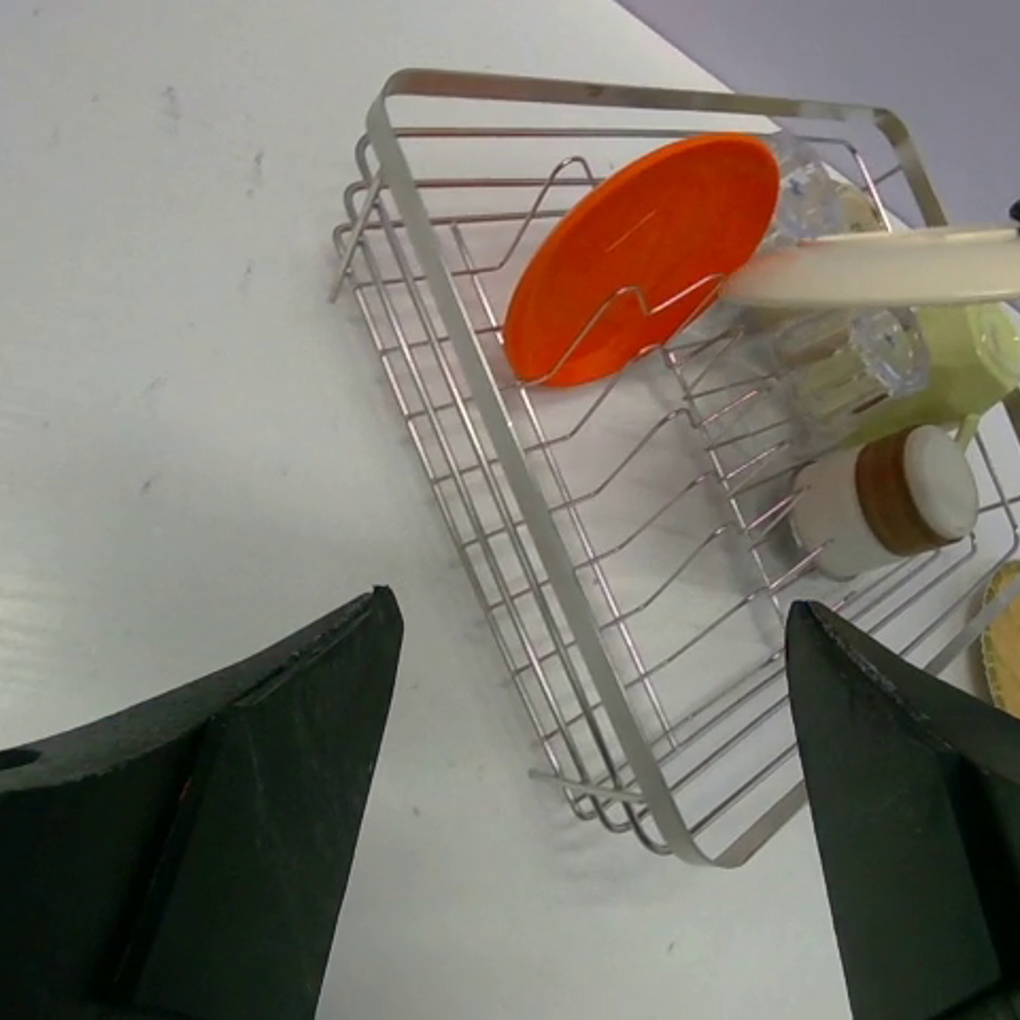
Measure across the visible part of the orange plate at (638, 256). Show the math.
Real size ≈ 14.6 cm
Edges: (519, 378), (759, 138)
Size in the image = √((759 - 519)² + (378 - 138)²) = 339 px
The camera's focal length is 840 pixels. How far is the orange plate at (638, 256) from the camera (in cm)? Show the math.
Distance from the camera = focal length × real size / size in the image = 840 × 14.6 / 339 = 36.2 cm
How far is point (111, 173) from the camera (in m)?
0.325
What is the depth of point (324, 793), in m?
0.114
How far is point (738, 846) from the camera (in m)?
0.305
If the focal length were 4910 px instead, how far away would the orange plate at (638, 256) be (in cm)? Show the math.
Distance from the camera = focal length × real size / size in the image = 4910 × 14.6 / 339 = 211.5 cm
